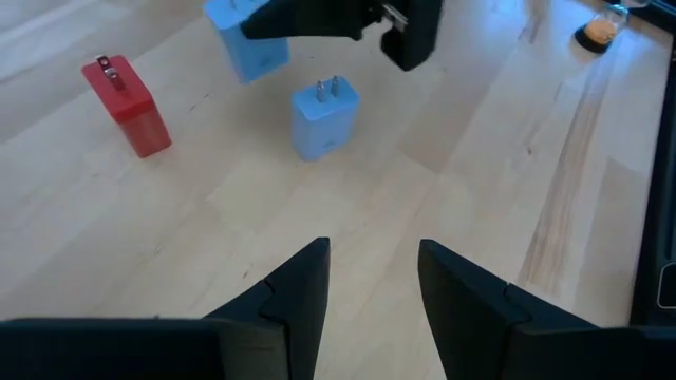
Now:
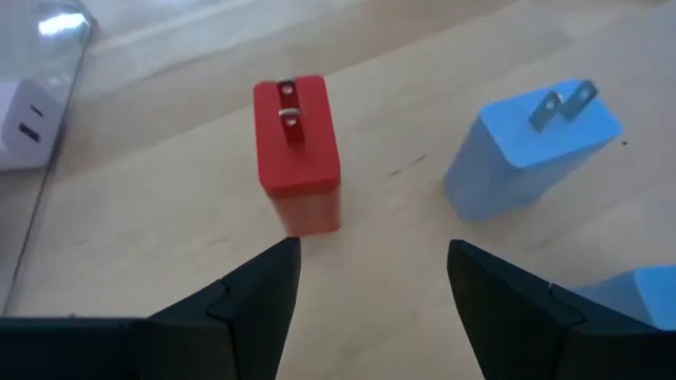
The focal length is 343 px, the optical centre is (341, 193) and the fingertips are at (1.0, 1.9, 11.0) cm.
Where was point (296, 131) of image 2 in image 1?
[118, 82]
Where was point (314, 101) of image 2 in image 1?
[124, 68]
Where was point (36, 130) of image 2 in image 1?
out of view
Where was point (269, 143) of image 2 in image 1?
[105, 92]
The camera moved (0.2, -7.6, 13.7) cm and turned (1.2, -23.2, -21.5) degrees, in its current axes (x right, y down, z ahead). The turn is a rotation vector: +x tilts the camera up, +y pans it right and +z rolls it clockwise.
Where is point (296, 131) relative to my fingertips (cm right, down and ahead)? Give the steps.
In image 1: (118, 82)
Lens distortion: small
Without the rotation = (118, 82) rotated by (-1.2, 23.2, 21.5) degrees = (324, 63)
Shift in y = 63 - 131 = -68 px
Pixels from centre = 63 - 193 = -130 px
Depth = (focal length · move down - pixels from centre · move ahead) / shift = (343 · (-7.6) - (-130) · 13.7) / (-68) = (-2606.8 - (-1781)) / (-68) = -825.8 / (-68) = 12.1 cm
Right of the camera = (x - centre x) · depth / focal length = (296 - 341) · 12.1 / 343 = -1.6 cm
Down from the camera = (y - centre y) · depth / focal length = (131 - 193) · 12.1 / 343 = -2.2 cm
From the fingertips = (right, down, depth) - fingertips = (-1.6, -2.2, 12.1) - (1.0, 1.9, 11.0) = (-2.6, -4.1, 1.1) cm
Between the fingers? no
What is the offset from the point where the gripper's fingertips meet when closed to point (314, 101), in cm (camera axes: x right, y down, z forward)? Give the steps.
In image 1: (124, 68)
Lens distortion: too large to triangulate
Estimated depth ≈ 12.7 cm
Right of the camera = (x - centre x) · depth / focal length = (314 - 341) · 12.7 / 343 = -1.0 cm
Down from the camera = (y - centre y) · depth / focal length = (101 - 193) · 12.7 / 343 = -3.4 cm
From the fingertips = (right, down, depth) - fingertips = (-1.0, -3.4, 12.7) - (1.0, 1.9, 11.0) = (-2.0, -5.3, 1.7) cm
Between the fingers? no
